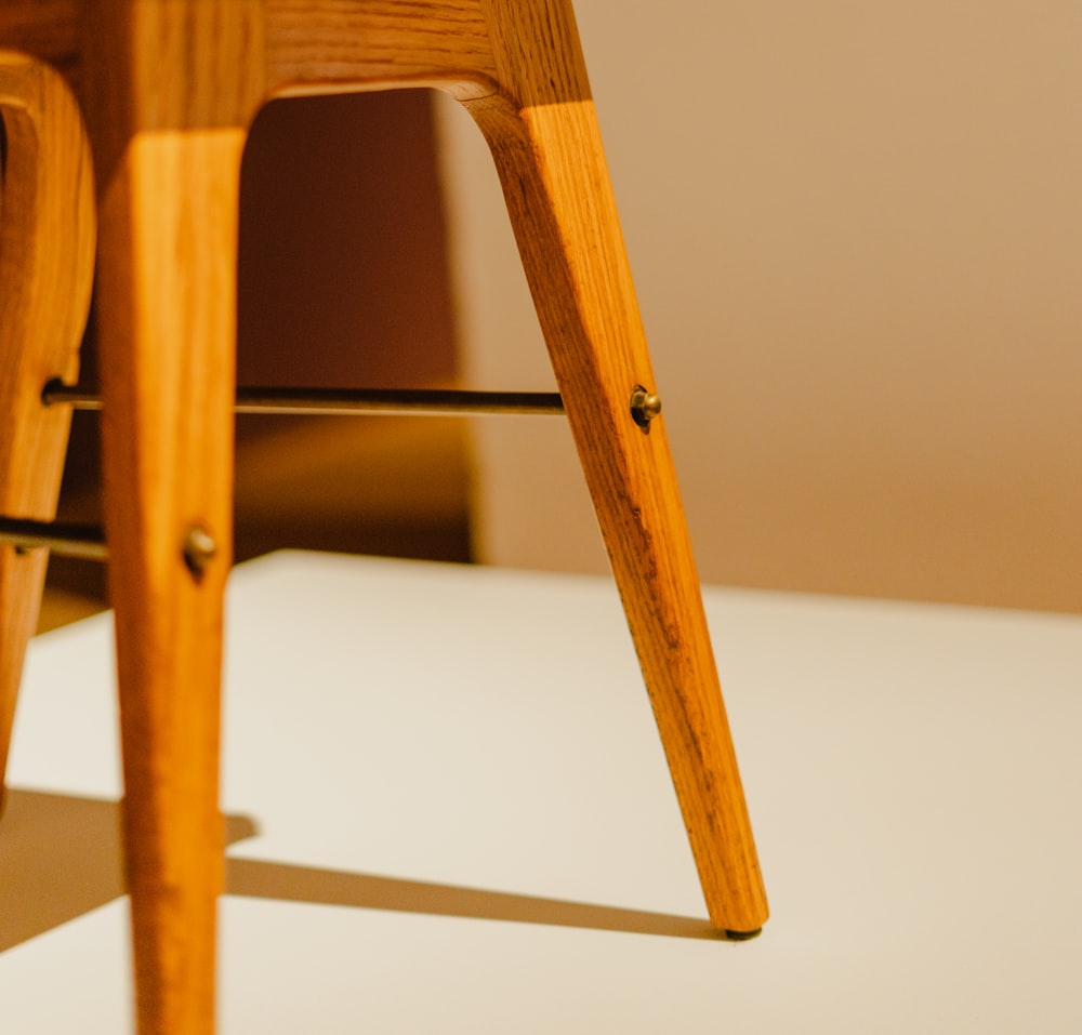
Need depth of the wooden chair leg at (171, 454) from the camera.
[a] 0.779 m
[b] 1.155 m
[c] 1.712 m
a
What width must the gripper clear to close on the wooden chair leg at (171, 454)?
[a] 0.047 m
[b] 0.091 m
a
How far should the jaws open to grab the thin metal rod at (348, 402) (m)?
0.011 m
